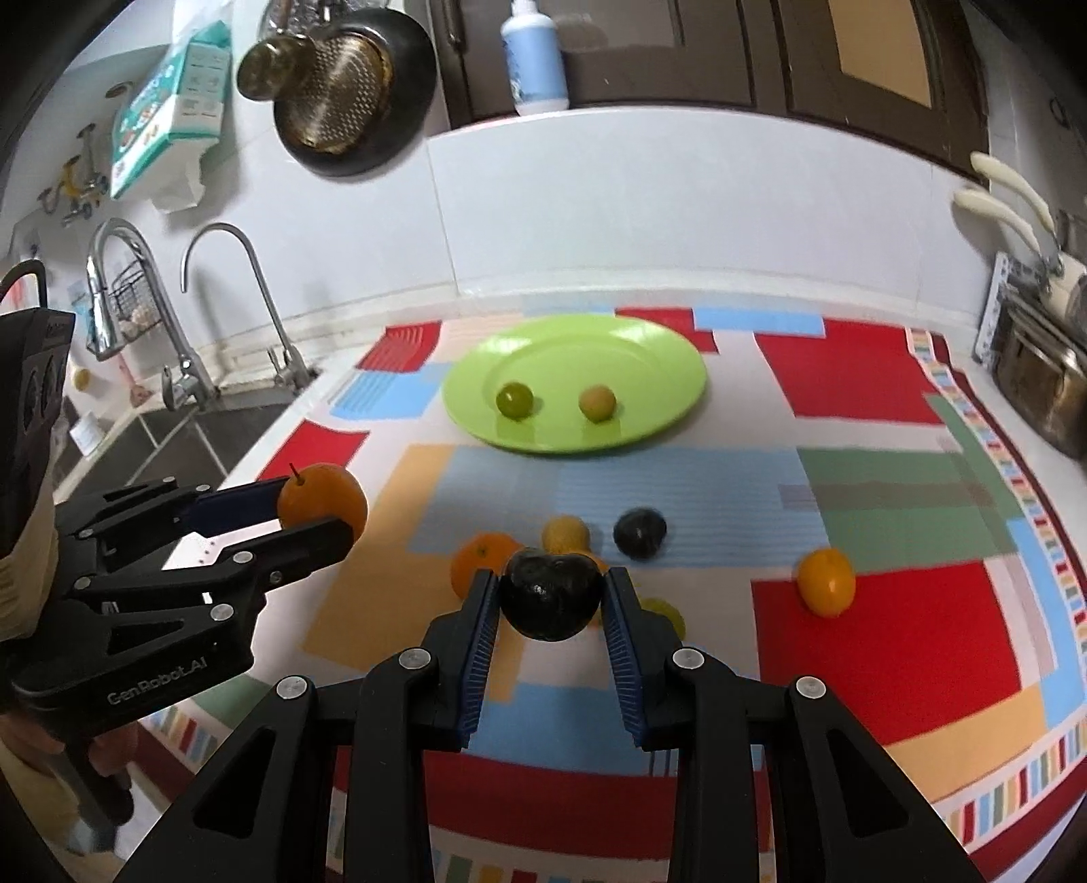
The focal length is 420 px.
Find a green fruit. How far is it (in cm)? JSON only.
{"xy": [515, 400], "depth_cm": 30.7}
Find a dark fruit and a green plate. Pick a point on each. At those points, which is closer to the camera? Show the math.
Dark fruit: pixel (549, 596), depth ≈ 10.8 cm
Green plate: pixel (651, 366), depth ≈ 34.7 cm
Comparison: 10.8 < 34.7
Closer: dark fruit
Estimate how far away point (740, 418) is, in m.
0.294
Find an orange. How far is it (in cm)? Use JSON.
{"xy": [824, 574], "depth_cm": 16.3}
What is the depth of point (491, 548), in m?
0.193
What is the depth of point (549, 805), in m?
0.128
